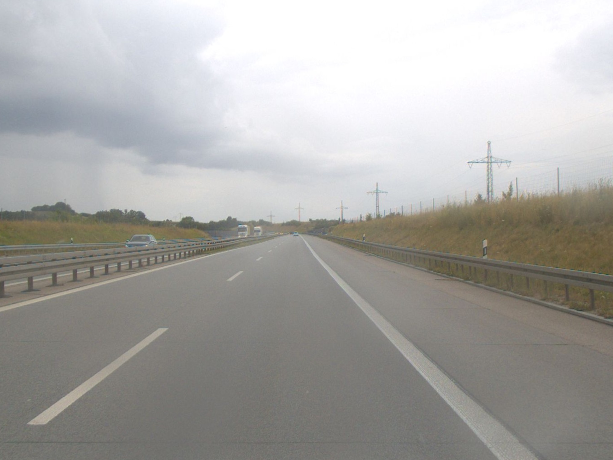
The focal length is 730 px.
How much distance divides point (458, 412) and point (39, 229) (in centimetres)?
6854

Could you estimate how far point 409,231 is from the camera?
56.2m

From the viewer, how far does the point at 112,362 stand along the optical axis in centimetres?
857

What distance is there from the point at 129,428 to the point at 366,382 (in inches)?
108

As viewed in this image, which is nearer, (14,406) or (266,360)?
(14,406)

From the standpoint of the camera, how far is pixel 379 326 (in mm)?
12194

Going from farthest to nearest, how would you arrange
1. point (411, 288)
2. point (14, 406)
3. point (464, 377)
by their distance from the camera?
1. point (411, 288)
2. point (464, 377)
3. point (14, 406)

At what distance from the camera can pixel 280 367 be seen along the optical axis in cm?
838

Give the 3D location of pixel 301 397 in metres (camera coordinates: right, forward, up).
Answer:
(-0.05, 6.84, -1.50)

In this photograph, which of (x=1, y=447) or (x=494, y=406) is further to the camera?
(x=494, y=406)

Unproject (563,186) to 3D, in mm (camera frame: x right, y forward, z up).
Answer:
(10296, 29162, 1668)

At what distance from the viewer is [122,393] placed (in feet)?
22.7

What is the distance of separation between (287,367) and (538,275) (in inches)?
427

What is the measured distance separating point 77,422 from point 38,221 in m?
69.8

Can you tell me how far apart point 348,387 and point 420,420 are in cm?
145

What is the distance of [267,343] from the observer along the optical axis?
10.2 m

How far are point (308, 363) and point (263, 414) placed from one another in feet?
8.13

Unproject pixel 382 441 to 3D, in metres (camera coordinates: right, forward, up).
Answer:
(0.57, 5.46, -1.51)

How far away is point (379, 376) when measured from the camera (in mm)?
7943

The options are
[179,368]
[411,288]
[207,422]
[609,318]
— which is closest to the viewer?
[207,422]

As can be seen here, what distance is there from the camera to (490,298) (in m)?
17.7

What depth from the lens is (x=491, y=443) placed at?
5.51 meters
